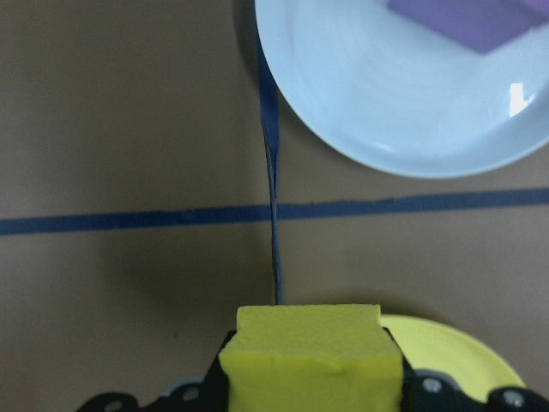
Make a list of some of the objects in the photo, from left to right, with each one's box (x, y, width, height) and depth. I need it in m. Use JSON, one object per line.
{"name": "light blue plate", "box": [256, 0, 293, 178], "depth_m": 0.227}
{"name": "yellow plate", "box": [381, 315, 143, 87], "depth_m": 0.251}

